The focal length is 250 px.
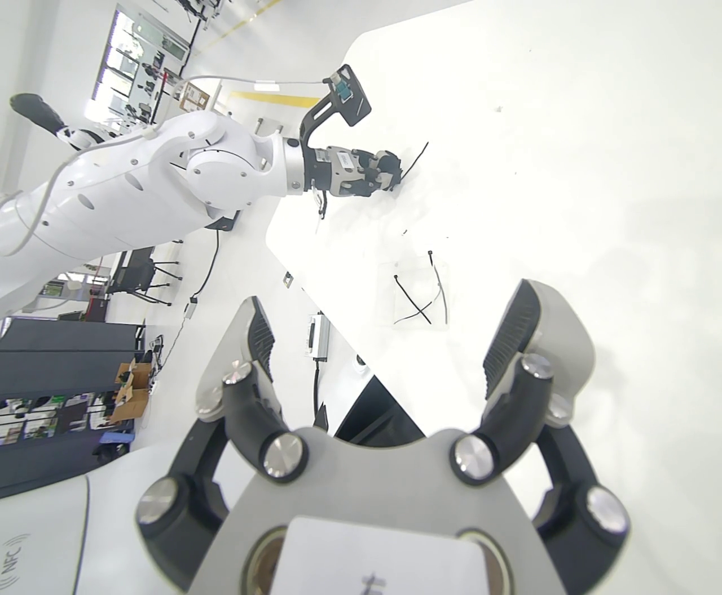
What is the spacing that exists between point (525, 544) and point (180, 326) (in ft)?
14.65

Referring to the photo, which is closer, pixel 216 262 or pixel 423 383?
pixel 423 383

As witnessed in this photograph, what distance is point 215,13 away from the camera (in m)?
4.62

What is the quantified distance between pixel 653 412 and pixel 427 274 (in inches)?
9.84

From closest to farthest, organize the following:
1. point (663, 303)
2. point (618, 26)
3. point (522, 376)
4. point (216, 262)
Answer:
point (522, 376), point (663, 303), point (618, 26), point (216, 262)

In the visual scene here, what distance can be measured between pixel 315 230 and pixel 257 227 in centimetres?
223.5

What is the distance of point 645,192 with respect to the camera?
0.23 metres

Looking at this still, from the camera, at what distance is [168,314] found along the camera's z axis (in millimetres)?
3955

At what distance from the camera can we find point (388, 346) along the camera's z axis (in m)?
0.38

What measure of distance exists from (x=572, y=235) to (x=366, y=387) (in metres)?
0.69

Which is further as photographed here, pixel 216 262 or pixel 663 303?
pixel 216 262

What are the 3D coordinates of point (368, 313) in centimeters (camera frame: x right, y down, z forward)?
(-2.4, 5.8, 41.9)

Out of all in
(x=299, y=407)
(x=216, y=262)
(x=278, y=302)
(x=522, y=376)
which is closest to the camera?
(x=522, y=376)

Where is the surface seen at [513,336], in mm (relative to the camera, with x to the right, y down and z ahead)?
(46, 20, 88)

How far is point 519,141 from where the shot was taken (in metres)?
0.32

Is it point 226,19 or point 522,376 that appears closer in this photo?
point 522,376

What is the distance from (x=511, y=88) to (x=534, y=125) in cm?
7.4

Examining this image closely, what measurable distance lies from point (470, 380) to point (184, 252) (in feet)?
16.16

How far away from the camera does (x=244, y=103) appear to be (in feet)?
11.34

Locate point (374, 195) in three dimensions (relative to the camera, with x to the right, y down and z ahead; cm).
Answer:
(-1.6, -15.5, 47.1)

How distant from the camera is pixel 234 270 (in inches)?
105.05

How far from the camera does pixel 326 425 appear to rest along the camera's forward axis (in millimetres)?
851

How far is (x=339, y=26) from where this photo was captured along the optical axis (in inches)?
88.88
